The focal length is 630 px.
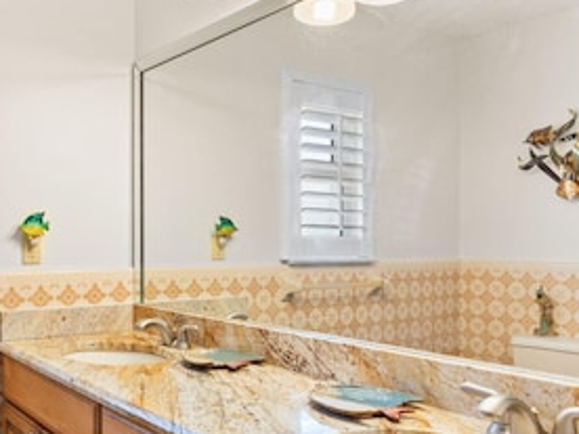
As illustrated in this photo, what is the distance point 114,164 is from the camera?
2.38m

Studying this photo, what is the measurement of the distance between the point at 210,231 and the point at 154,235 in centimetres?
28

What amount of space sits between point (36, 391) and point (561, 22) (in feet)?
5.24

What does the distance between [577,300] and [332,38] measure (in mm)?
905

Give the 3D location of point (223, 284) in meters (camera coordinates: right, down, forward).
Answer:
(-0.24, 0.23, 2.16)

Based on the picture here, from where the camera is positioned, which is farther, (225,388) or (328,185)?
(328,185)

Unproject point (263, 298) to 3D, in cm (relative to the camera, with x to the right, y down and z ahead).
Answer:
(-9, 26, 202)

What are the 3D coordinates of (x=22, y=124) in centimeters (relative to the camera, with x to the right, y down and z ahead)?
(-96, -34, 213)

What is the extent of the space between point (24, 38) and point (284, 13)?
3.13 ft

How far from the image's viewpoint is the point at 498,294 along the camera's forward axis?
57.7 inches

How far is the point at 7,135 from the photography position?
6.85 feet

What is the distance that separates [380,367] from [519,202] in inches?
19.4

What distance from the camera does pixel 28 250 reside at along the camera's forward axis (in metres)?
2.11

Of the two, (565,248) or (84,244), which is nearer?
(565,248)

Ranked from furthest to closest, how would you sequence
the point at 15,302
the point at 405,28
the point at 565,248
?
the point at 15,302
the point at 405,28
the point at 565,248

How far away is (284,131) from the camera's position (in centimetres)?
198

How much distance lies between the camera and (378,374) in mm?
1607

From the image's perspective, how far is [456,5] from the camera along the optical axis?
1.56 m

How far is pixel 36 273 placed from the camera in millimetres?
2136

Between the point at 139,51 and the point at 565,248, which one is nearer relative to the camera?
the point at 565,248

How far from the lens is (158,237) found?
2.34 metres

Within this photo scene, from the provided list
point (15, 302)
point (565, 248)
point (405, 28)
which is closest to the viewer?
point (565, 248)

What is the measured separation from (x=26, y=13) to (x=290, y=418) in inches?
68.0
